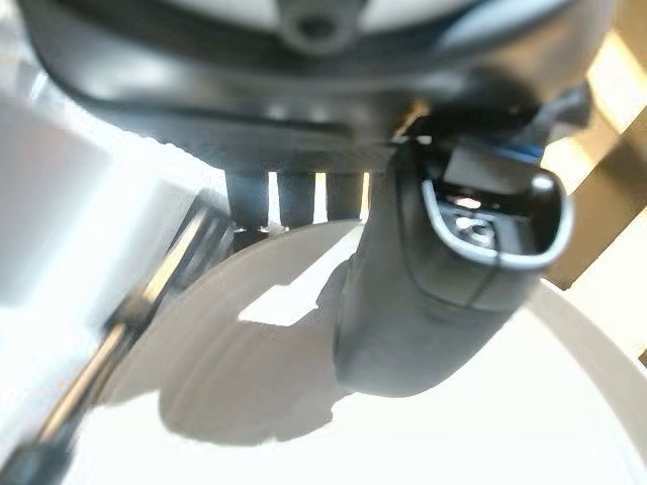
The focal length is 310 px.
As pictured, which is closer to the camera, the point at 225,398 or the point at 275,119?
the point at 275,119

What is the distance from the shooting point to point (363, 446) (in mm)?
104

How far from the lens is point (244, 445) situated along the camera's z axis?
105 millimetres

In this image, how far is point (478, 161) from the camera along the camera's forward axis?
2.00 inches

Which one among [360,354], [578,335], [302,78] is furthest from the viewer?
[578,335]

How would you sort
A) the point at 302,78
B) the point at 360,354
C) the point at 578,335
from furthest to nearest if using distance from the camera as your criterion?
the point at 578,335 > the point at 360,354 > the point at 302,78

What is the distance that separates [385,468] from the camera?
10.2 cm

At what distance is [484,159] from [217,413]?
0.111 m

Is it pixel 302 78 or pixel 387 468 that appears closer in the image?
pixel 302 78

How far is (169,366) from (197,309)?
0.019 metres

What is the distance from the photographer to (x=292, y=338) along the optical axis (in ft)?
0.379

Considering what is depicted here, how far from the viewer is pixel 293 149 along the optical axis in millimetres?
64

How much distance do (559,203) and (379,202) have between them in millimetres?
30

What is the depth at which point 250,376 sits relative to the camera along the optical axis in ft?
0.369

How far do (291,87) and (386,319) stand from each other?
0.049m

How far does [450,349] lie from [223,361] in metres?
0.078

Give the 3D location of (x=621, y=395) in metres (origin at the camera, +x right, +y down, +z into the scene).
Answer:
(0.110, 0.053, 0.120)

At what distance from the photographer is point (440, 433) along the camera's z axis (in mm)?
107

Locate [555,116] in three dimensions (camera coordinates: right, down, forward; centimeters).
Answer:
(3.9, -2.5, 5.5)

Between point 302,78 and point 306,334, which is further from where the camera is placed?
point 306,334

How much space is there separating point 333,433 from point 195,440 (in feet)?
0.148

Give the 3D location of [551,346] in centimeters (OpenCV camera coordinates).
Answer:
(8.9, 3.6, 12.9)

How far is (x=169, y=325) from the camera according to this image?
0.100 m
